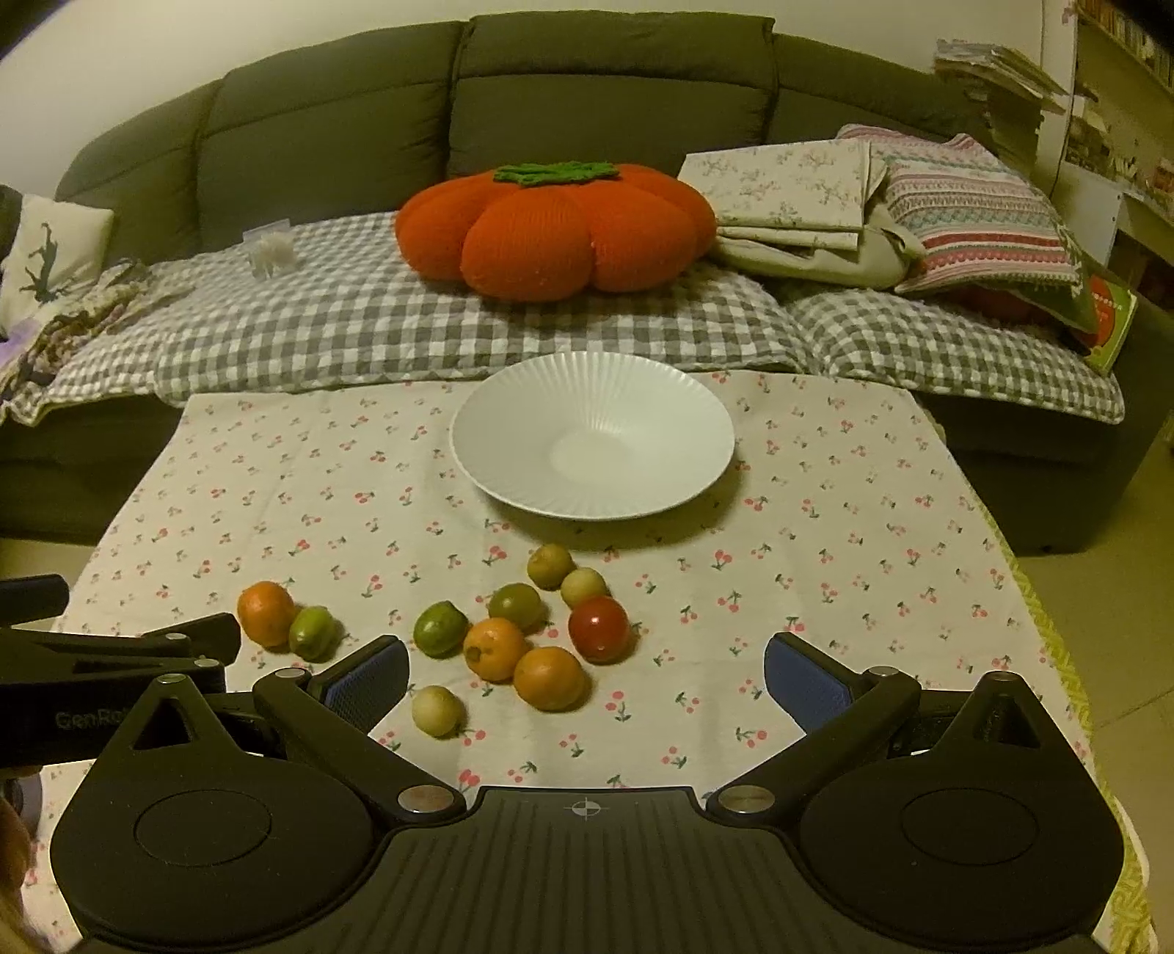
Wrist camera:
What width must the gripper clear to close on the red tomato? Write numbers in words. -> Three centimetres
Find the true width of the smaller orange at [495, 643]. Write numbers in words. -> Three centimetres
Which lies at a shorter distance from the camera: the cherry-print cloth or the red tomato? -> The red tomato
Tell me the distance from the viewpoint to the big orange pumpkin cushion. Write numbers in words. -> Forty-six centimetres
The big orange pumpkin cushion at [519, 233] and the cherry-print cloth at [845, 531]: distance? Write numbers in words. -> Thirty-nine centimetres
